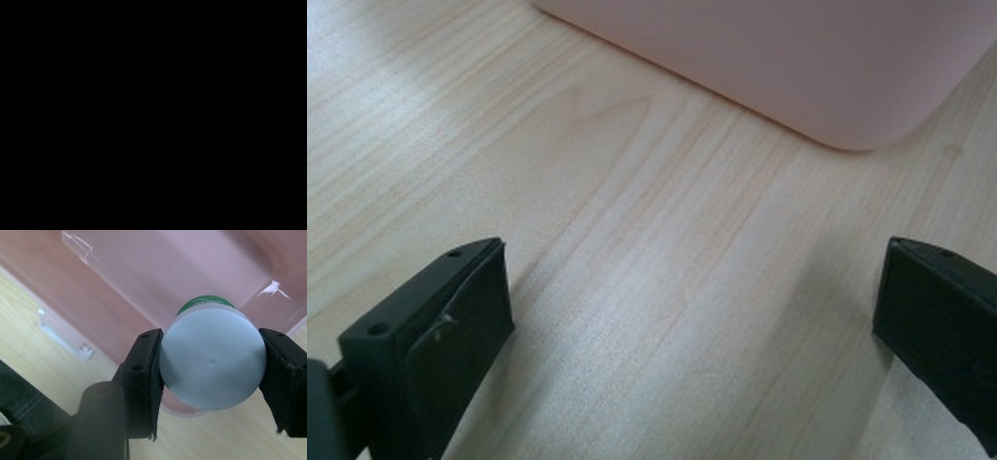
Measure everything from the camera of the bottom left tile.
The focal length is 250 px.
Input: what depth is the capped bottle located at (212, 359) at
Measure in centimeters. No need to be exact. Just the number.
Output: 9
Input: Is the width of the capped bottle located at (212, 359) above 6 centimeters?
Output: No.
